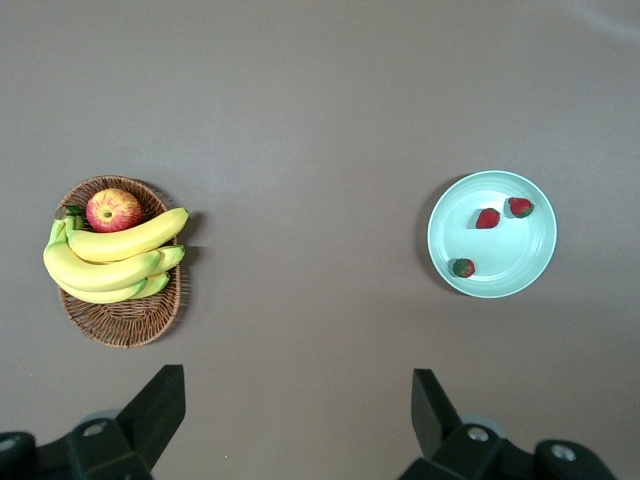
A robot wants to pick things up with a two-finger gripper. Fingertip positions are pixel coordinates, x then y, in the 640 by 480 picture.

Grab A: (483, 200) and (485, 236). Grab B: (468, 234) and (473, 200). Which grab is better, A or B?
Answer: A

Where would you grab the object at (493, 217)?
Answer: [[481, 235], [487, 202]]

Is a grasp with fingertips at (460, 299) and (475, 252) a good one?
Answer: Yes

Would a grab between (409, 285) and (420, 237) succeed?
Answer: No

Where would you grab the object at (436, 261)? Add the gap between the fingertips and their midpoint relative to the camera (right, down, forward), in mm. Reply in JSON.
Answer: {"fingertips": [[506, 221], [537, 183]], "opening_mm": 74, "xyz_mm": [312, -66, 606]}

